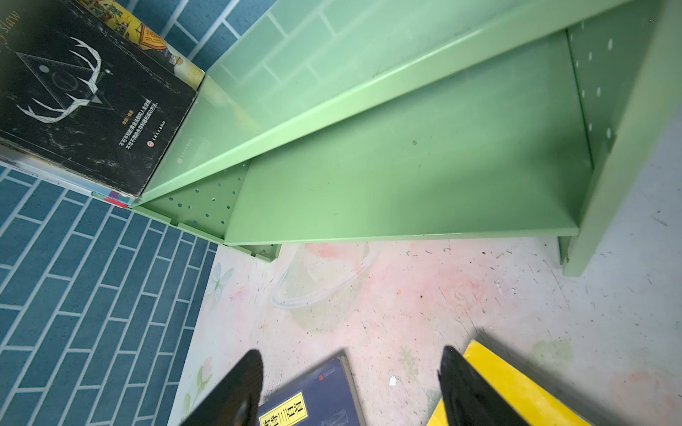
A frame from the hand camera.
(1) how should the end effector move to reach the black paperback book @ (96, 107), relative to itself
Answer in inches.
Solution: left by 10.5 inches, up by 2.9 inches and forward by 8.9 inches
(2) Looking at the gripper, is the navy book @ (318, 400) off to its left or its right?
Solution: left
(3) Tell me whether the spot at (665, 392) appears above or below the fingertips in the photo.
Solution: below
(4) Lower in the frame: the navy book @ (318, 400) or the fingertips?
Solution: the navy book @ (318, 400)
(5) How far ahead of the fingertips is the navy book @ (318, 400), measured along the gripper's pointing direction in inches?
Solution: 5.4 inches
